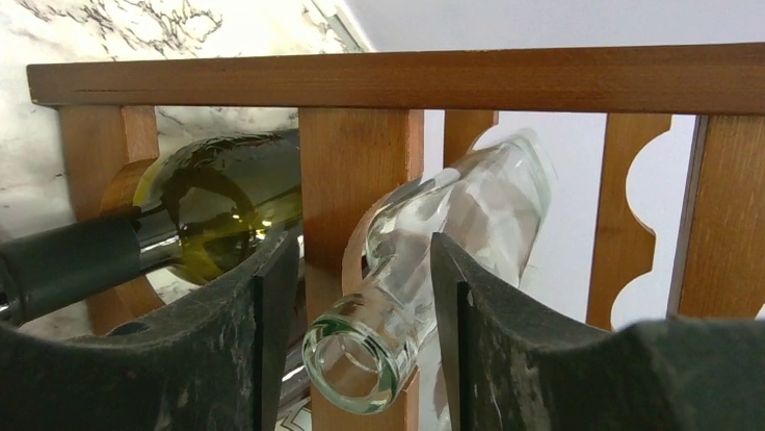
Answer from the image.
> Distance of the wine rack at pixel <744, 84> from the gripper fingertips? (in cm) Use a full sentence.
Right now, the wine rack at pixel <744, 84> is 10.7 centimeters from the gripper tips.
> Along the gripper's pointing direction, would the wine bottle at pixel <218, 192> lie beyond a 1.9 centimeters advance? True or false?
true
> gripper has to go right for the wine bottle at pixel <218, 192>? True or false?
false
